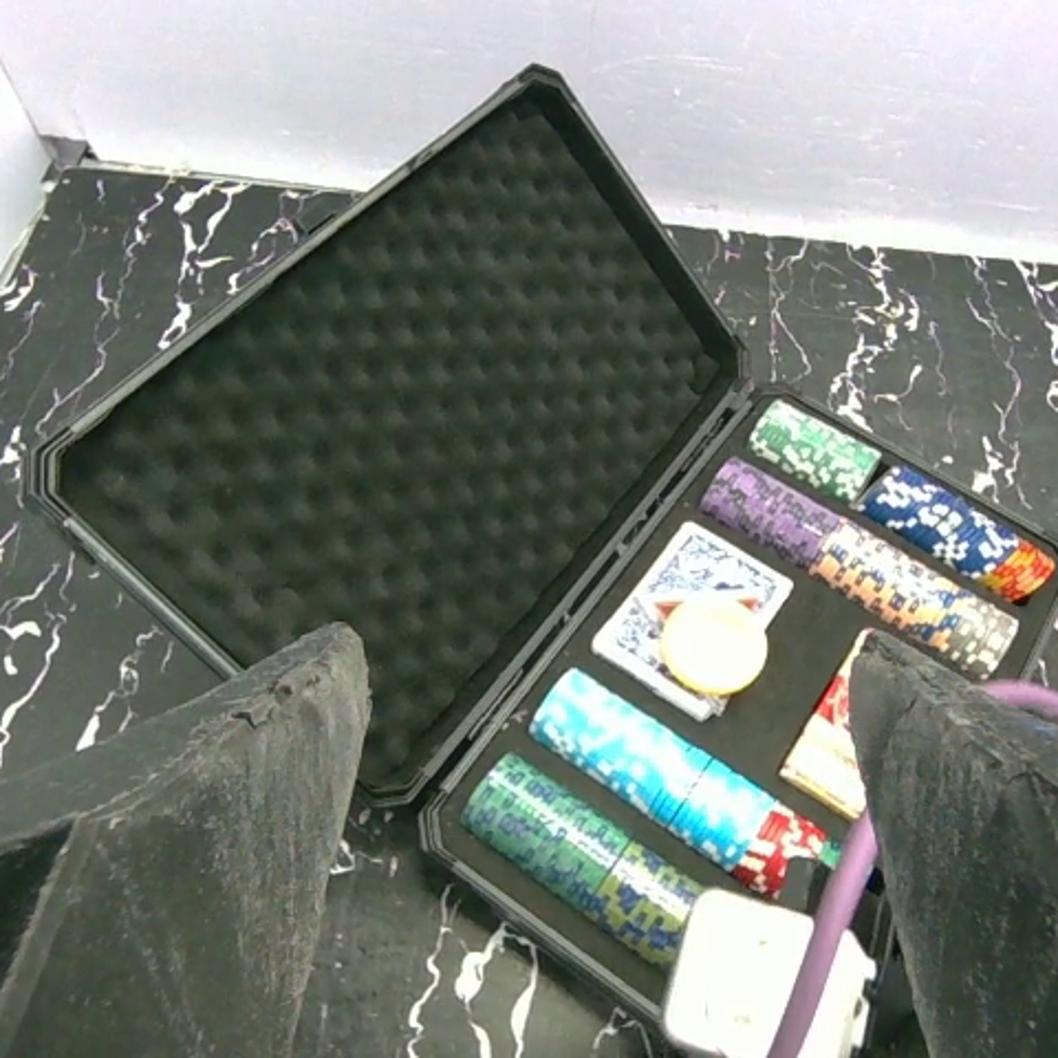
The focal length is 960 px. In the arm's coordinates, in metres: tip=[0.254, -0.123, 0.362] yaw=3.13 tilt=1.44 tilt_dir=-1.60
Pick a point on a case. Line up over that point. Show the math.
Case: pixel (413, 452)
Spot straight below the gripper: (535, 969)
Gap right in the image ≈ -0.071 m
Gap up in the image ≈ 0.215 m
Image right, in the arm's axes = (cos(yaw), sin(yaw)) = (cos(3.13), sin(3.13)) = (-1.000, 0.012)
Image up, in the arm's axes = (-sin(yaw), cos(yaw)) = (-0.012, -1.000)
Move = gap right × image right + gap up × image up = -0.071 × (-1.000, 0.012) + 0.215 × (-0.012, -1.000) = (0.068, -0.216) m
Target = tip + move = (0.254, -0.123) + (0.068, -0.216) = (0.322, -0.339) m
Length of the move = √(0.068² + (-0.216)²) = 0.226 m
Lined up before moving (within 0.02 m)? 0.226 ≥ 0.02, so no
